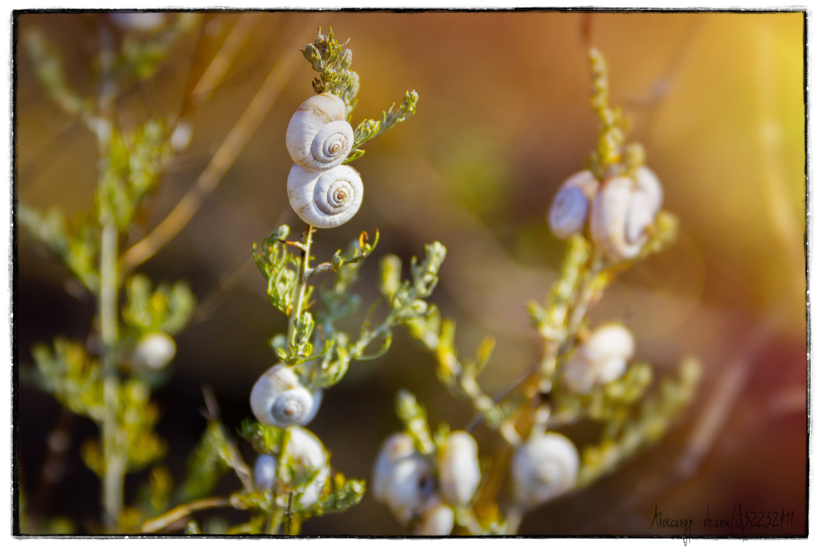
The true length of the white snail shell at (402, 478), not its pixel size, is 17 millimetres.
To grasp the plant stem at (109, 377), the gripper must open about 3 millimetres.
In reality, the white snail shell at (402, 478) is 12 millimetres wide.
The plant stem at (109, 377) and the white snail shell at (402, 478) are 76 millimetres apart.
